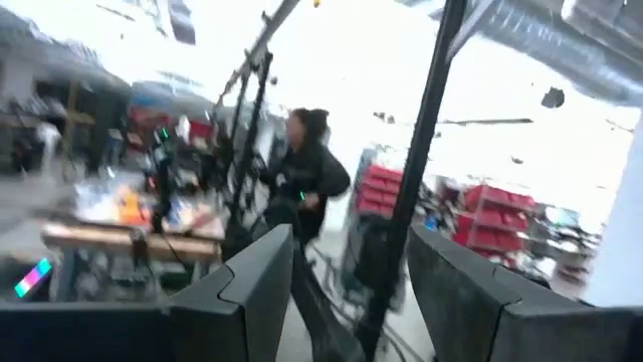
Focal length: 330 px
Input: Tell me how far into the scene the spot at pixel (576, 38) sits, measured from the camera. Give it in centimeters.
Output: 263.4 cm
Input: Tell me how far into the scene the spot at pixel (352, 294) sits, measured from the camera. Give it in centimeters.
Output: 228.0 cm
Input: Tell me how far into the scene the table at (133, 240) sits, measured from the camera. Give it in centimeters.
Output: 146.9 cm
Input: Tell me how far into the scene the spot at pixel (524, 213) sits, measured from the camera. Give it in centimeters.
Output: 472.3 cm
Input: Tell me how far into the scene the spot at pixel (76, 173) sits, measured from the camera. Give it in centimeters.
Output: 488.4 cm
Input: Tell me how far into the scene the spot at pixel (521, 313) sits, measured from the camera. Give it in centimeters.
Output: 5.6 cm
